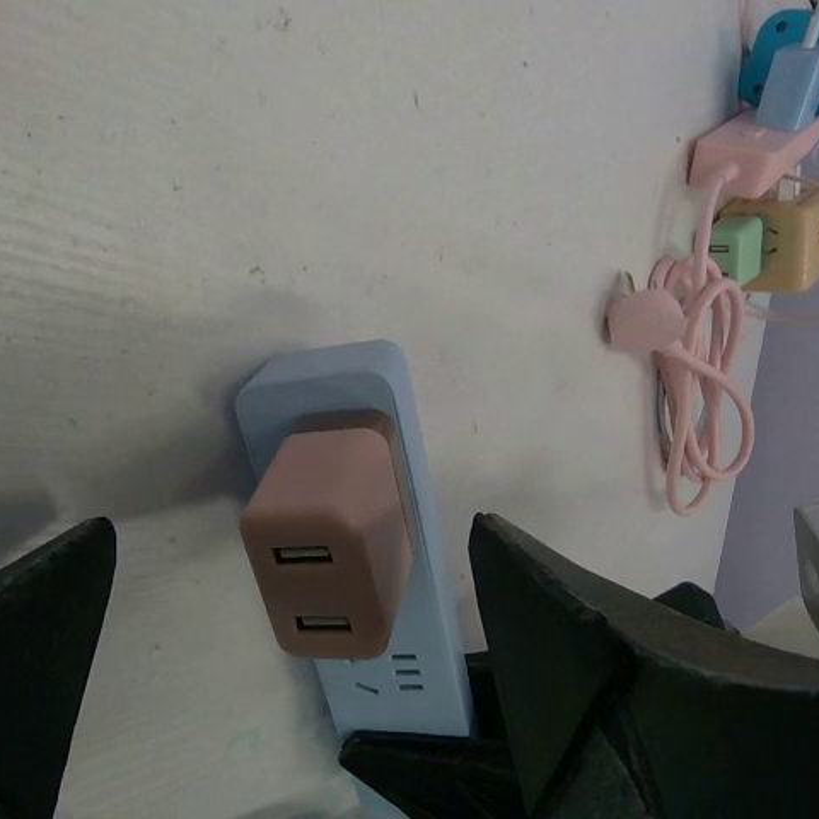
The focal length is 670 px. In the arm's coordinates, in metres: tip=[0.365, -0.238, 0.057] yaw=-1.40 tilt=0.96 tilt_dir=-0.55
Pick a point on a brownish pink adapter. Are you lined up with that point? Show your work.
Brownish pink adapter: pixel (325, 524)
Going straight down, the gripper lands at: (293, 524)
Error right in the picture ≈ -0.007 m, after correcting for the viewing angle (in raw pixels, the point is right of the landing spot)
Error up in the picture ≈ 0.006 m
Picture right, in the arm's axes = (cos(yaw), sin(yaw)) = (cos(-1.40), sin(-1.40)) = (0.170, -0.985)
Picture up, in the arm's axes = (-sin(yaw), cos(yaw)) = (0.985, 0.170)
Move = error right × picture right + error up × picture up = -0.007 × (0.170, -0.985) + 0.006 × (0.985, 0.170) = (0.005, 0.008) m
New position = tip + move = (0.365, -0.238) + (0.005, 0.008) = (0.370, -0.230) m
Distance to move = √(0.005² + 0.008²) = 0.009 m
Lined up (within 0.02 m)? 0.009 < 0.02, so yes
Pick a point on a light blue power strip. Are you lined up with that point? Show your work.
Light blue power strip: pixel (412, 690)
Going straight down, the gripper lands at: (293, 524)
Error right in the picture ≈ 0.056 m
Error up in the picture ≈ -0.070 m
Picture right, in the arm's axes = (cos(yaw), sin(yaw)) = (cos(-1.40), sin(-1.40)) = (0.170, -0.985)
Picture up, in the arm's axes = (-sin(yaw), cos(yaw)) = (0.985, 0.170)
Move = error right × picture right + error up × picture up = 0.056 × (0.170, -0.985) + (-0.070) × (0.985, 0.170) = (-0.059, -0.067) m
New position = tip + move = (0.365, -0.238) + (-0.059, -0.067) = (0.306, -0.305) m
Distance to move = √((-0.059)² + (-0.067)²) = 0.089 m
Lined up (within 0.02 m)? 0.089 ≥ 0.02, so no
